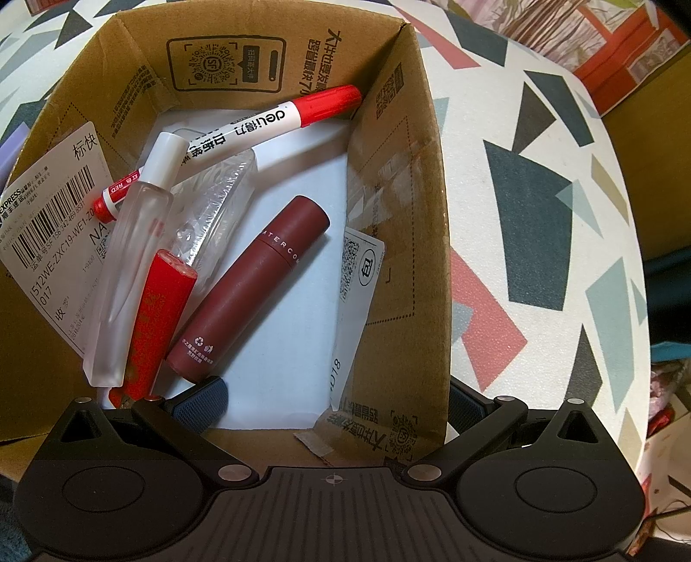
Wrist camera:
Q: What's the depth to the spot at (341, 32), in centimetres?
A: Looks like 12.4cm.
Q: What's the depth to the spot at (547, 228), in centimetres?
A: Looks like 21.7cm.
Q: What's the depth to the spot at (328, 263), in centimetres?
A: Looks like 17.3cm.
Q: What's the depth to the spot at (507, 519), in centimetres?
A: Looks like 4.0cm.
Q: What's the depth to the spot at (483, 477), in centimetres?
A: Looks like 5.3cm.
Q: What's the depth to the spot at (312, 75), in centimetres?
A: Looks like 15.5cm.
Q: Estimate the camera's range to the spot at (268, 530). Measure in centimetres.
A: That's 4.2cm.
Q: Roughly how far is the spot at (483, 477) from the spot at (328, 263) in the actual scene, in centimetres?
A: Approximately 13.6cm.
